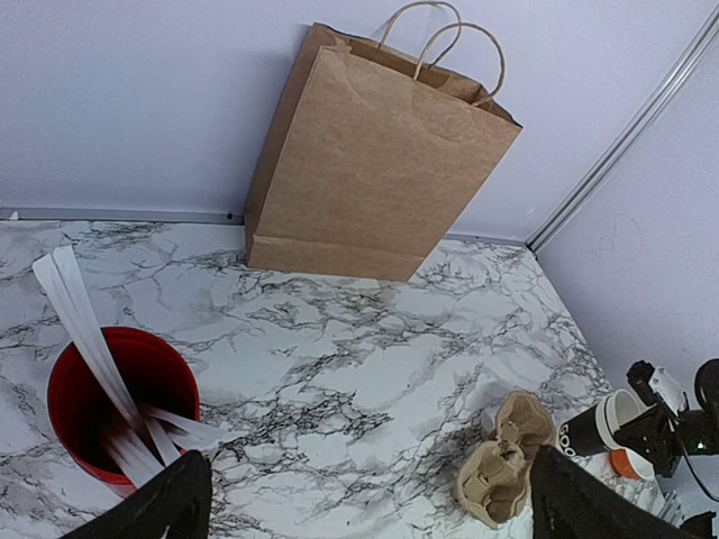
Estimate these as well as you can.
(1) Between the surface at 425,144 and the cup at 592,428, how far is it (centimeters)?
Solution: around 45.4 centimeters
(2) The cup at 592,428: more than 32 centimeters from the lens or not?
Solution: yes
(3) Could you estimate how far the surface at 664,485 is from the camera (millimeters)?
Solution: around 578 millimeters
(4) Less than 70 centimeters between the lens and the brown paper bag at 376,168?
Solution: yes
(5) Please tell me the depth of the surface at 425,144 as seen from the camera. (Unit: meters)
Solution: around 0.392 meters
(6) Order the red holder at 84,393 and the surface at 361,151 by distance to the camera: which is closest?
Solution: the red holder at 84,393
